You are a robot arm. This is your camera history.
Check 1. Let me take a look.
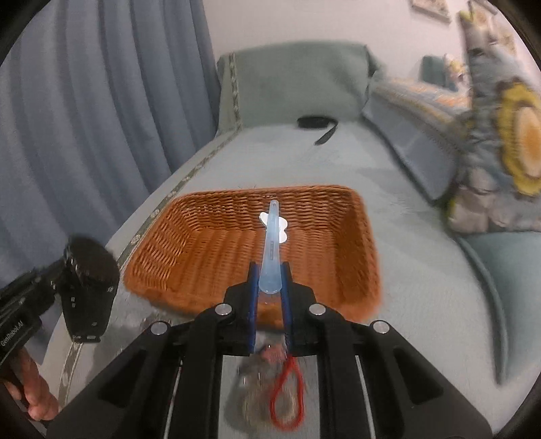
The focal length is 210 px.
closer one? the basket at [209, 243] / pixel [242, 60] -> the basket at [209, 243]
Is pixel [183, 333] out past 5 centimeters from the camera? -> yes
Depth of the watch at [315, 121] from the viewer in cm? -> 84.6 centimeters
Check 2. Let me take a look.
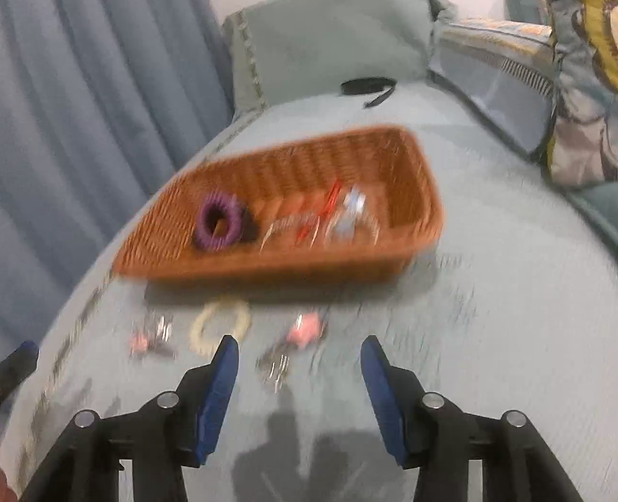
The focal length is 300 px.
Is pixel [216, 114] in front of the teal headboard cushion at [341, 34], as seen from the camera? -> no
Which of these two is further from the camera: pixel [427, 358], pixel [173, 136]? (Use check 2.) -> pixel [173, 136]
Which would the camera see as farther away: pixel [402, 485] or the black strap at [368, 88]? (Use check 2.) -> the black strap at [368, 88]
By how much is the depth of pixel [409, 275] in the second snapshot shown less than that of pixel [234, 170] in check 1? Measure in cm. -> 33.6 centimeters
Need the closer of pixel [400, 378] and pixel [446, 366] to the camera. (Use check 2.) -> pixel [400, 378]
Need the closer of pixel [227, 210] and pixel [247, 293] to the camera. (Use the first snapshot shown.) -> pixel [247, 293]
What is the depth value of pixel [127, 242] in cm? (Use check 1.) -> 38.5 centimeters
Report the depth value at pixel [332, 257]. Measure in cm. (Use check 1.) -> 25.9 centimeters
